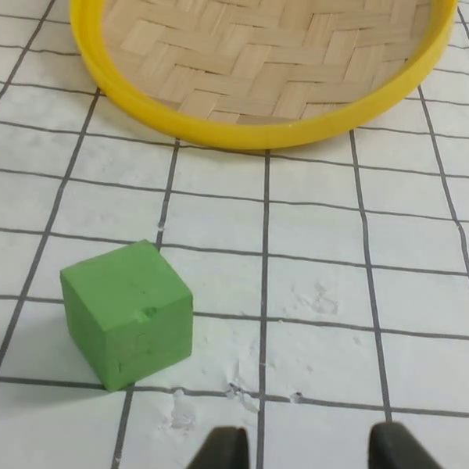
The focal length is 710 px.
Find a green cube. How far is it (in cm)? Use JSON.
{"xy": [127, 313], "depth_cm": 23.6}
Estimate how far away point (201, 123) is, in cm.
36.4
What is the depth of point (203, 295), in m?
0.296
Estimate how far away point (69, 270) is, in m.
0.247
